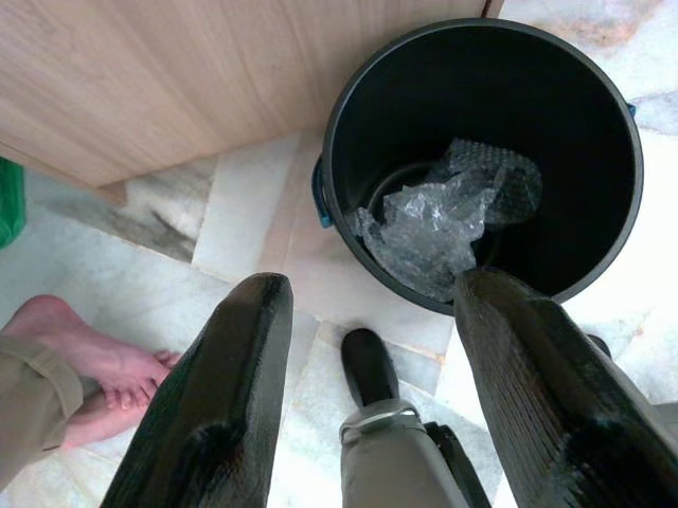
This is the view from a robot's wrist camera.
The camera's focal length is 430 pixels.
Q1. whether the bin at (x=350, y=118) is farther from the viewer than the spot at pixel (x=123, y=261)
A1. nope

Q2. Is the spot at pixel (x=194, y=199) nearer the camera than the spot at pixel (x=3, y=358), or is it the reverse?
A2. the spot at pixel (x=3, y=358)

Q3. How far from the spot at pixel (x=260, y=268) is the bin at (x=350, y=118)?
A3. 33.2cm

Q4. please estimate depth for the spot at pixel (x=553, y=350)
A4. 6.4cm

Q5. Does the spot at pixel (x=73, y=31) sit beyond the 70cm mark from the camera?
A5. nope

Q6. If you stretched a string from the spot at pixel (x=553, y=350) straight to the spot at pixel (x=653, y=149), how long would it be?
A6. 76.6cm

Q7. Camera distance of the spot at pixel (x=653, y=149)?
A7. 66.0cm

